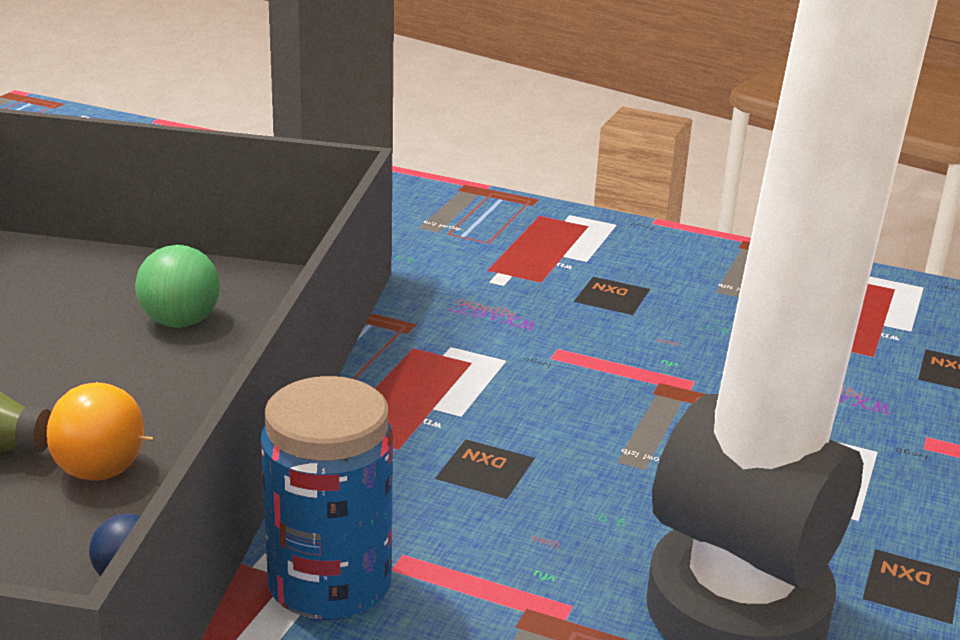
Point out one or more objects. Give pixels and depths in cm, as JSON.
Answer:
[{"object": "ball", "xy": [177, 286], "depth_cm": 105.0}]

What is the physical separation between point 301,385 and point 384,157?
385 mm

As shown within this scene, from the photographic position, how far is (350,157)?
114.1 centimetres

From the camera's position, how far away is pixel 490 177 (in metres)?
3.118

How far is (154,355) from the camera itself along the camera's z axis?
1051 mm

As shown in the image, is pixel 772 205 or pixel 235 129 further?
pixel 235 129

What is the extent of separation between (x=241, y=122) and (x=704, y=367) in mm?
2481

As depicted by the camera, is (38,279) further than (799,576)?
Yes

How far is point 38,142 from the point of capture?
1186 millimetres

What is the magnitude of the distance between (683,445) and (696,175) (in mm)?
2492

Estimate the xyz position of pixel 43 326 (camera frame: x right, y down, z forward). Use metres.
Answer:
(-0.354, 0.005, 1.084)

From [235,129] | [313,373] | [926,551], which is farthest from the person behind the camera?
[235,129]

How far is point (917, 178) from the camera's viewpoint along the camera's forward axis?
3.218 meters

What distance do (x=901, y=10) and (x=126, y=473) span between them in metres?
0.579

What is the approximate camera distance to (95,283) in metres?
1.153

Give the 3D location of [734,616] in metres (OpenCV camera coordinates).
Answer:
(0.145, 0.169, 0.761)

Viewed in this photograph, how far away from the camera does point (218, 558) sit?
0.792m

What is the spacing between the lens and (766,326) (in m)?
0.705
